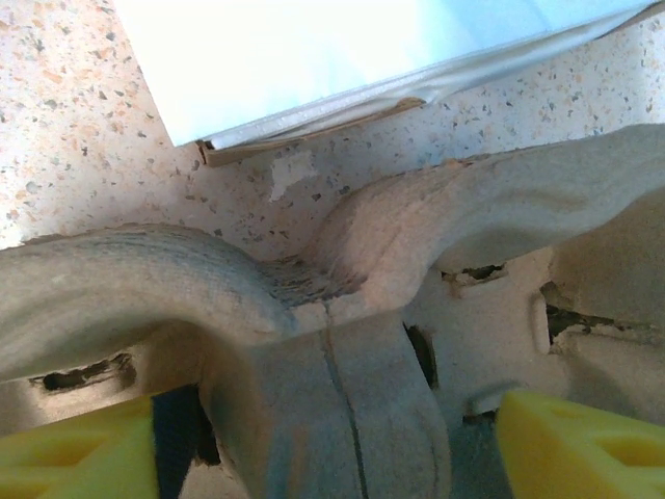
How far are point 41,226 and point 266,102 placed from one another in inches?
3.94

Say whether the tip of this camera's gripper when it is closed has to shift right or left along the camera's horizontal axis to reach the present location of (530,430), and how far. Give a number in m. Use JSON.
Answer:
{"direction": "right", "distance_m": 0.034}

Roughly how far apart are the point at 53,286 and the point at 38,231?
3.69 inches

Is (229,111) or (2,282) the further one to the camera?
(229,111)

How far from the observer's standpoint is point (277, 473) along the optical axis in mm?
71

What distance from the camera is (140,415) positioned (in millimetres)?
74

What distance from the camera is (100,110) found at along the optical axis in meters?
0.137

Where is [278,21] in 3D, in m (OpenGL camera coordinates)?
(-0.012, 0.051, -0.089)

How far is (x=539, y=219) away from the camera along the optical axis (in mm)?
83

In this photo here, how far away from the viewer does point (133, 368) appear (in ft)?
0.327

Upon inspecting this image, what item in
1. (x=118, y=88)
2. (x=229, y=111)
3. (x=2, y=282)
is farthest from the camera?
(x=118, y=88)

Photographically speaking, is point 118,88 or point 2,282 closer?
point 2,282

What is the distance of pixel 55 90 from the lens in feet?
0.435

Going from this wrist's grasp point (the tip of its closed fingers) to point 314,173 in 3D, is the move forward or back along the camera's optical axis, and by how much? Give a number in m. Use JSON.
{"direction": "forward", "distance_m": 0.066}

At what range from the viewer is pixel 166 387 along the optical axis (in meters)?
0.096

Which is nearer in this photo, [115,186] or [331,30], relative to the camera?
[331,30]

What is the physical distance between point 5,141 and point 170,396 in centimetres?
11.1

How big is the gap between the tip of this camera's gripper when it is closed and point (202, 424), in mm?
33

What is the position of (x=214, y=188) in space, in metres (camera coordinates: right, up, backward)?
(-0.044, 0.024, -0.151)

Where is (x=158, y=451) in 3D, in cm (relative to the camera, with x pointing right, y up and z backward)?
(-3.2, -3.6, -7.4)

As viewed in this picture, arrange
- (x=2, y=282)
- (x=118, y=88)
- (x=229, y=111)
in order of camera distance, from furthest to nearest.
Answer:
(x=118, y=88)
(x=229, y=111)
(x=2, y=282)

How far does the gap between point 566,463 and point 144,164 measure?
14.6cm

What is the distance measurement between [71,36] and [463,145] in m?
0.150

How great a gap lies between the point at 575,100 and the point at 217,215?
0.169 m

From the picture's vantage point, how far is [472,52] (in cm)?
10.4

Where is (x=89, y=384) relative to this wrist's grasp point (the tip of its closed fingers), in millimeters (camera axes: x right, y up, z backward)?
(-59, 4, -2)

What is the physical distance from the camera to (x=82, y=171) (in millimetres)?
138
